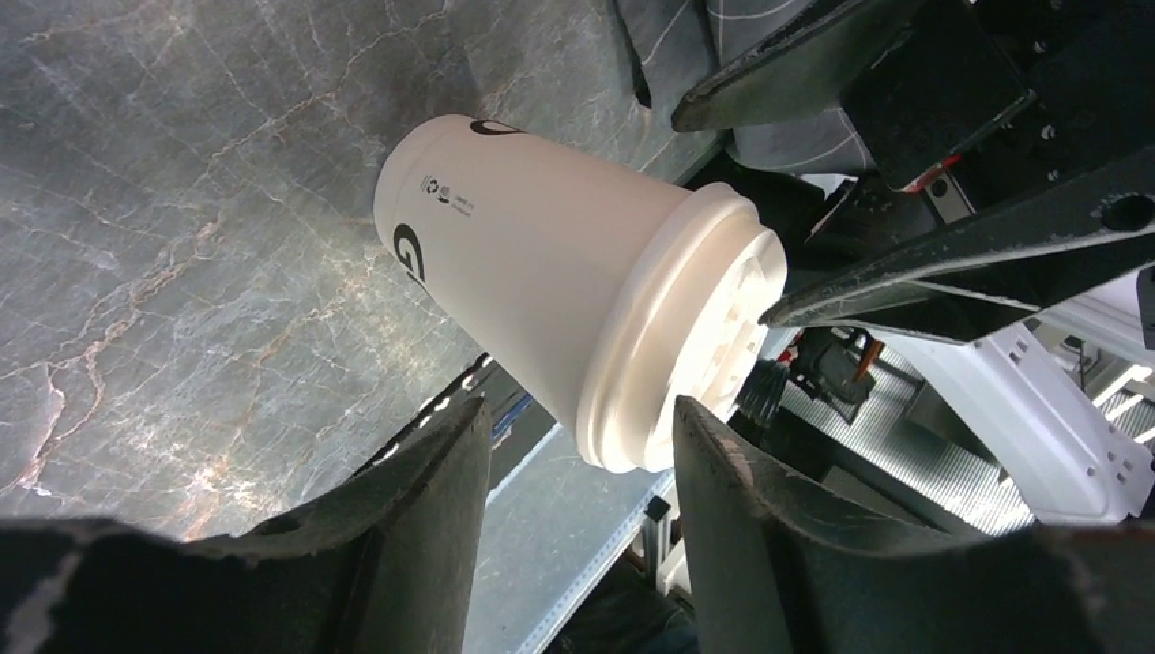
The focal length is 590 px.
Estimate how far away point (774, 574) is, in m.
0.070
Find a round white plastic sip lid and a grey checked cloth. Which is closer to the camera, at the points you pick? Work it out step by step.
Round white plastic sip lid: at (684, 334), depth: about 13.7 cm
Grey checked cloth: at (691, 34), depth: about 27.7 cm
Depths: 13.7 < 27.7
Closer to the camera: round white plastic sip lid
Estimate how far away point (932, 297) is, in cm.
18.1
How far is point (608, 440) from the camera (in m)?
0.145
